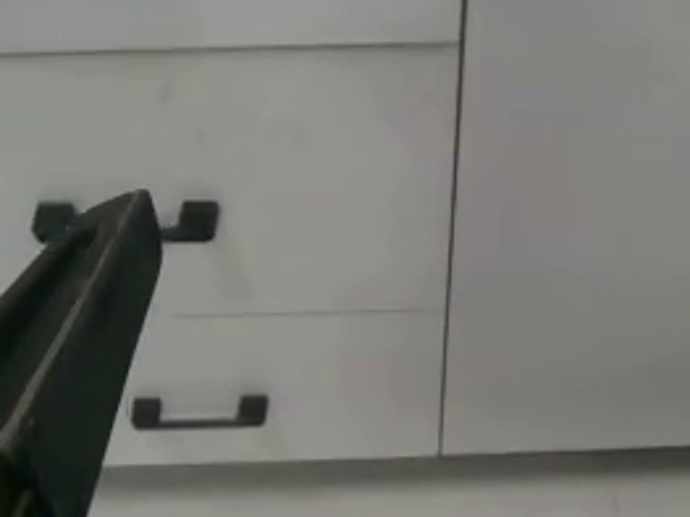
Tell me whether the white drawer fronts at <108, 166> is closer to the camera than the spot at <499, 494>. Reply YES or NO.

YES

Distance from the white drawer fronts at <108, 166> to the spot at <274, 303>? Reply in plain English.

The distance of the spot at <274, 303> from the white drawer fronts at <108, 166> is about 15.3 centimetres.

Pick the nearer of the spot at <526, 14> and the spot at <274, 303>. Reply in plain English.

From the camera's viewpoint, the closer of the spot at <526, 14> and the spot at <274, 303> is the spot at <526, 14>.

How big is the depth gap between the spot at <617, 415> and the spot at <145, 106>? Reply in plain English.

With the spot at <145, 106> set to zero depth, the spot at <617, 415> sits at 27.4 centimetres.

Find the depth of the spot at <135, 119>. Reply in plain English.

Seen from the camera, the spot at <135, 119> lies at a depth of 45.3 centimetres.

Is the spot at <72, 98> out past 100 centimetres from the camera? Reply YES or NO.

NO

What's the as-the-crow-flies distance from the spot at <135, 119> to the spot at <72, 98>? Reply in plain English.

The direct distance between the spot at <135, 119> and the spot at <72, 98> works out to 3.1 centimetres.

